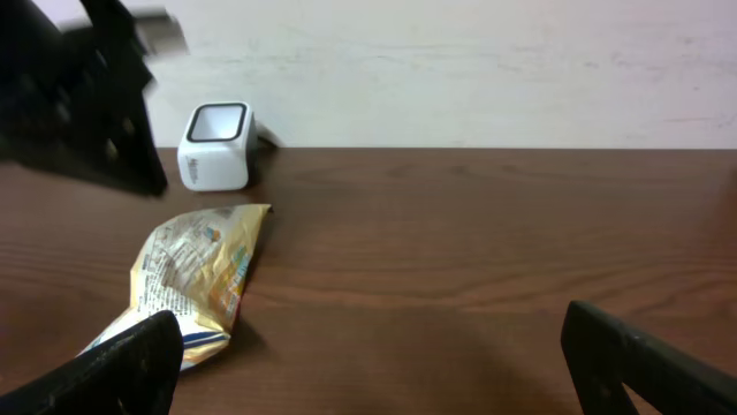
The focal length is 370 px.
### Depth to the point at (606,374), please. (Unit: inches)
3.1 inches.

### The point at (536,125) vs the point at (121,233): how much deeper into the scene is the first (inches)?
5.4 inches.

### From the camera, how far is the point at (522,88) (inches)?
20.9 inches.

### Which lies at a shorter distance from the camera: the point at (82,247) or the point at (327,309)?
The point at (327,309).

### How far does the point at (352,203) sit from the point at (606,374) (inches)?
15.2 inches.

